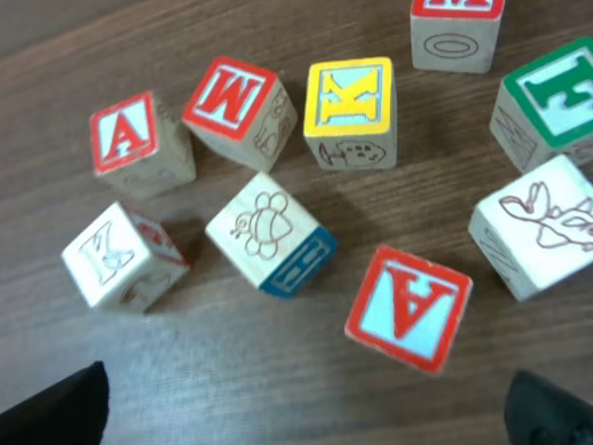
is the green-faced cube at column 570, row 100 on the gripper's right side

yes

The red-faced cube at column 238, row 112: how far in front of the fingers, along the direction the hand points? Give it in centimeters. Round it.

9 cm

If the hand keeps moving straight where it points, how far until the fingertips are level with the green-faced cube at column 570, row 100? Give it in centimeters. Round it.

6 cm

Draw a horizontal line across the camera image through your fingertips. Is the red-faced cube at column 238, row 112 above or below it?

above

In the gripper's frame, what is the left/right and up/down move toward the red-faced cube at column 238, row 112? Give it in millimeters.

left 26 mm and up 44 mm

